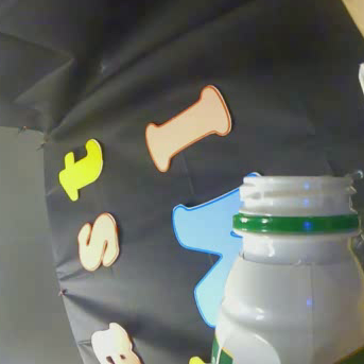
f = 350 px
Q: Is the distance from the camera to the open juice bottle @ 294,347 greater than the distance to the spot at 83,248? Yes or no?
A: No
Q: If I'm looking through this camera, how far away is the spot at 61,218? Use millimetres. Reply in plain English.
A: The spot at 61,218 lies at roughly 1402 millimetres from the camera.
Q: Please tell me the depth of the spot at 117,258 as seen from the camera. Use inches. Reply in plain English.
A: Along the camera's viewing axis, the spot at 117,258 is 45.0 inches out.
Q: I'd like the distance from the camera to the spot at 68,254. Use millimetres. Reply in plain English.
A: The range from the camera to the spot at 68,254 is 1334 millimetres.
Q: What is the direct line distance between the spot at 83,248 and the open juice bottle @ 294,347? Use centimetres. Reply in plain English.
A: The real-world distance between the spot at 83,248 and the open juice bottle @ 294,347 is approximately 128.6 centimetres.
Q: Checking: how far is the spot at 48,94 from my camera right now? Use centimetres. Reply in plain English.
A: Seen from the camera, the spot at 48,94 lies at a depth of 141.6 centimetres.
